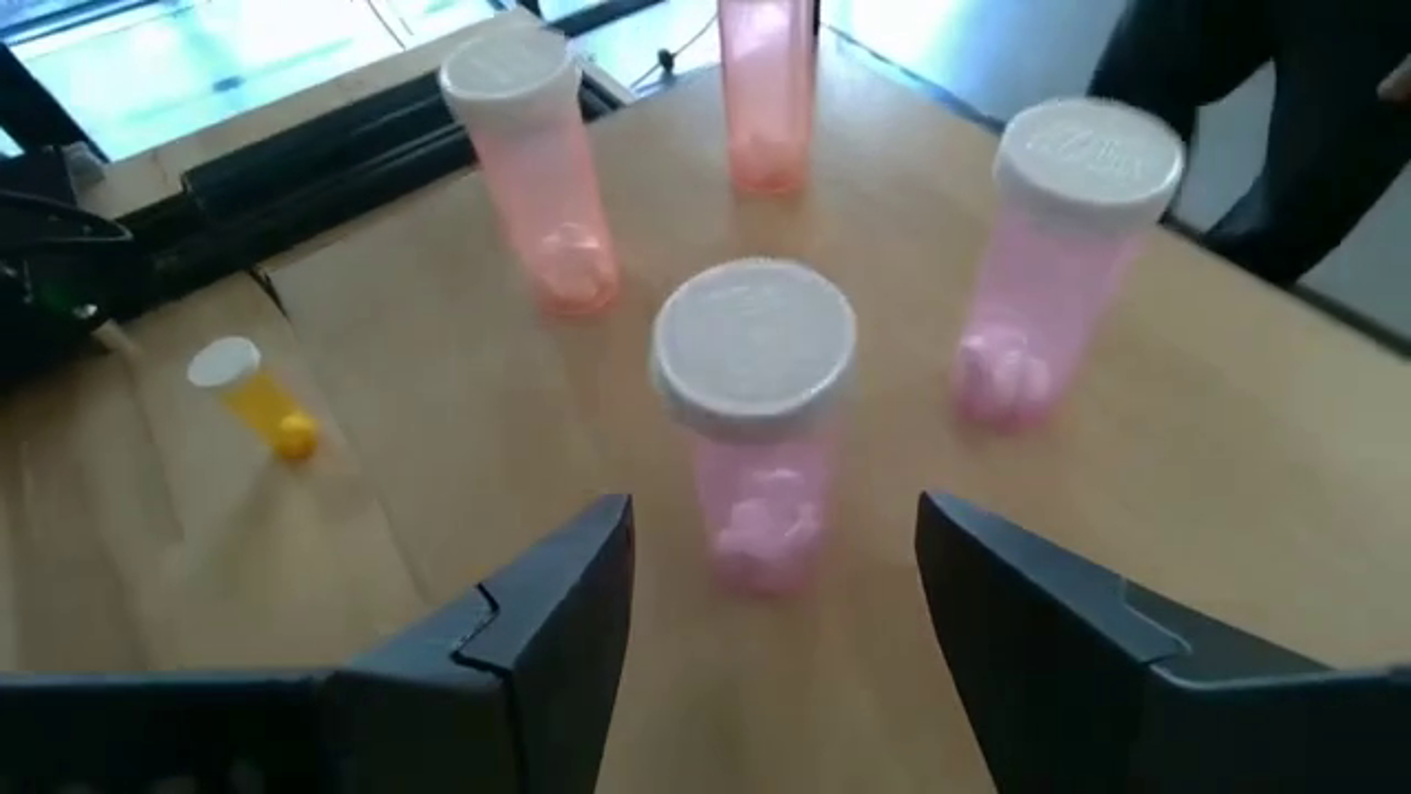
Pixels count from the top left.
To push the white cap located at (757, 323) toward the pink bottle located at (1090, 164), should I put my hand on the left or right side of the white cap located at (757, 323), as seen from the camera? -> Left.
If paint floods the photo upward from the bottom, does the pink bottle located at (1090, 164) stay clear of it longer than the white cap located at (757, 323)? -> Yes.
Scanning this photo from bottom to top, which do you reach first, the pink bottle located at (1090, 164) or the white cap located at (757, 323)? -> The white cap.
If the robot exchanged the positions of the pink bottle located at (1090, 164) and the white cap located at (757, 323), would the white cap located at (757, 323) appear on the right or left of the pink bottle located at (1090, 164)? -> Right.
